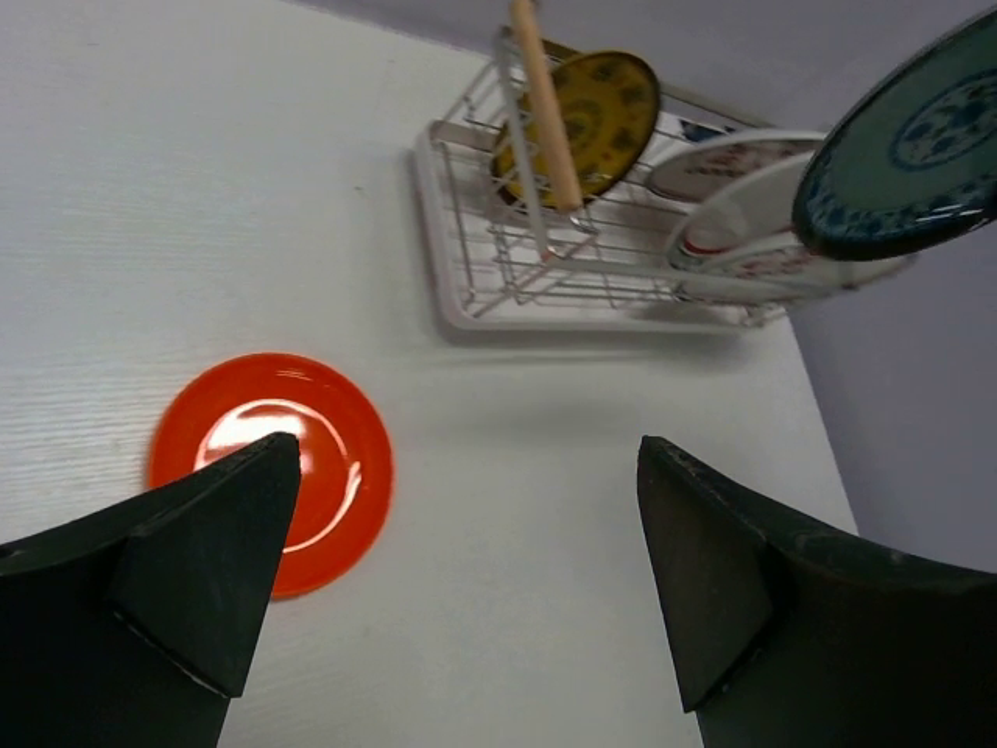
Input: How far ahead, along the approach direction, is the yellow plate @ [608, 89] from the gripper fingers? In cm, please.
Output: Roughly 39.5 centimeters
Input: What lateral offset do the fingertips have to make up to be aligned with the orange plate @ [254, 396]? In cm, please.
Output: Left: 14.3 centimeters
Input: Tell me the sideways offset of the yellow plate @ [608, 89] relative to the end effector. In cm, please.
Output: Right: 9.7 centimeters
